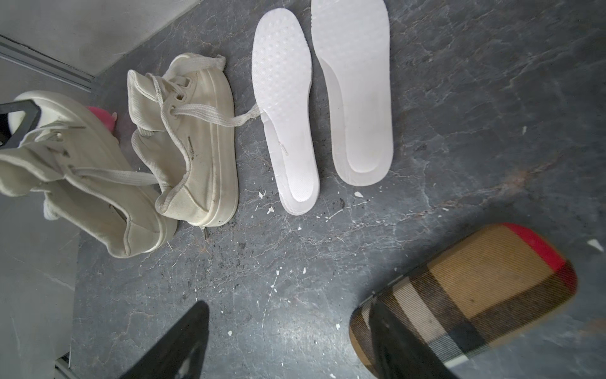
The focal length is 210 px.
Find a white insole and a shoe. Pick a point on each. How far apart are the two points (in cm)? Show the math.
White insole: pixel (350, 24), depth ≈ 23.9 cm
Shoe: pixel (68, 162), depth ≈ 24.0 cm
Gap in the image plane ≈ 35.0 cm
Depth gap = 24.0 - 23.9 = 0.1 cm
Straight-line distance = √(gap in the image plane² + depth gap²) = √(35.0² + 0.1²) = 35.0 cm
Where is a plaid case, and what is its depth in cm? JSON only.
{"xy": [468, 299], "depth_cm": 14.8}
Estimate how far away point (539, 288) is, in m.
0.135
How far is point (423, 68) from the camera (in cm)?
20.5
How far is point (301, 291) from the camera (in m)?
0.246
